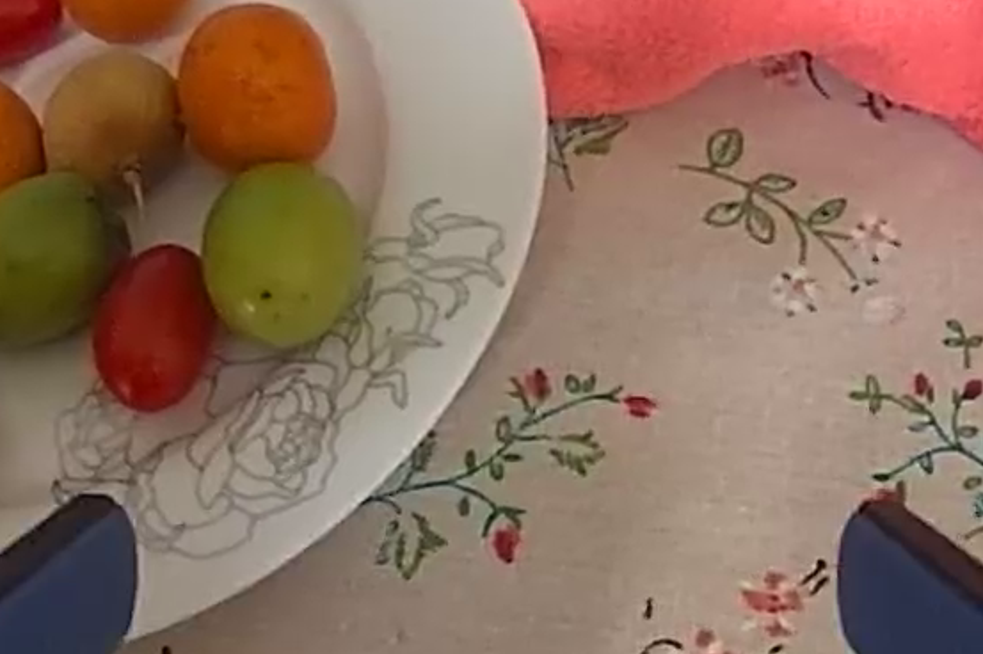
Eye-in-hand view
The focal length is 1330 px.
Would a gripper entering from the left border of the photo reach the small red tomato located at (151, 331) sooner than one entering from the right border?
yes
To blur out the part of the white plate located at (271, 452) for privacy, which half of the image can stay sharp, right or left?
right
